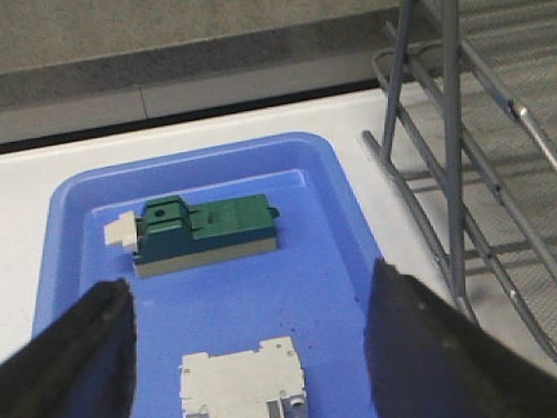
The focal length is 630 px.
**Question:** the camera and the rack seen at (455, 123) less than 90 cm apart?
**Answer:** Yes

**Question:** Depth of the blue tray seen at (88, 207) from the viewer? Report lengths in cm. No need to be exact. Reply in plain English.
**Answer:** Relative to the camera, the blue tray seen at (88, 207) sits at a depth of 59 cm.

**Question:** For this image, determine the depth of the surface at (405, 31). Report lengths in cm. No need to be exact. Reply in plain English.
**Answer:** The range from the camera to the surface at (405, 31) is 47 cm.

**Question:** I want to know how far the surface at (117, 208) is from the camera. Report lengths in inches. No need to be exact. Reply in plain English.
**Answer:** The surface at (117, 208) sits 23 in from the camera.

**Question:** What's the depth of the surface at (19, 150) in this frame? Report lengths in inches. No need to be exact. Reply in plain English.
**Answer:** The surface at (19, 150) has a depth from the camera of 27 in.

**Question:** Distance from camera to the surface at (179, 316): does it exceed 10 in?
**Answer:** Yes

